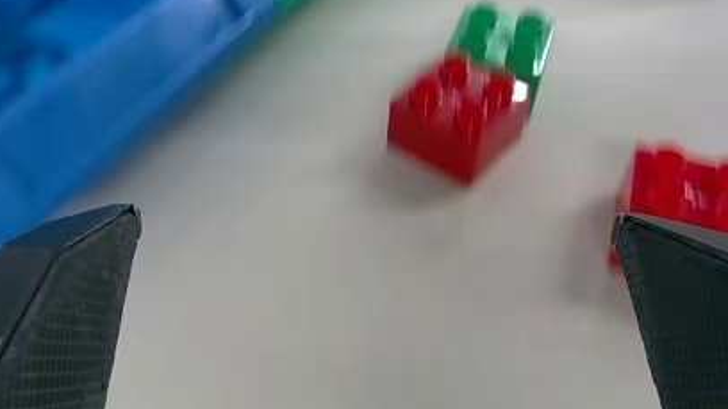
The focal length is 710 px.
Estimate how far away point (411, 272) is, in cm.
19.3
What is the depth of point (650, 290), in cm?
9.3
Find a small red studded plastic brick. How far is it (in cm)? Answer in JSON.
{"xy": [463, 111], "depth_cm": 20.7}
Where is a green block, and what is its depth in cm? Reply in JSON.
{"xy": [498, 40], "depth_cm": 24.1}
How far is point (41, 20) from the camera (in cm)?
21.4
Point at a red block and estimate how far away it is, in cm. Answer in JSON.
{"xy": [670, 183], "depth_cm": 18.6}
